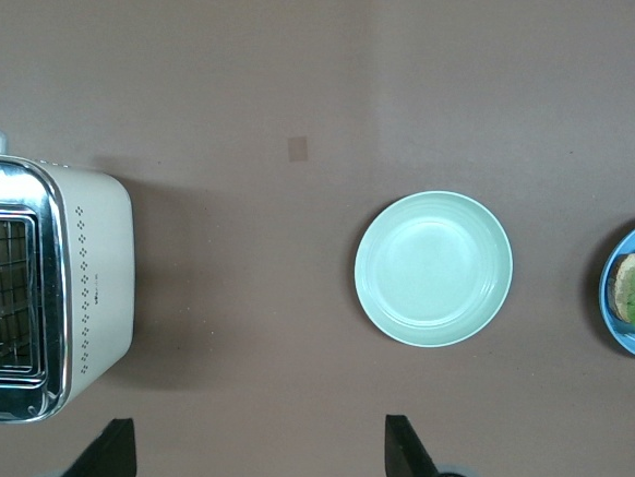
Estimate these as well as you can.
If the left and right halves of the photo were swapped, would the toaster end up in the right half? yes
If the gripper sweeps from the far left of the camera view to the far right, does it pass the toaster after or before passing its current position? before
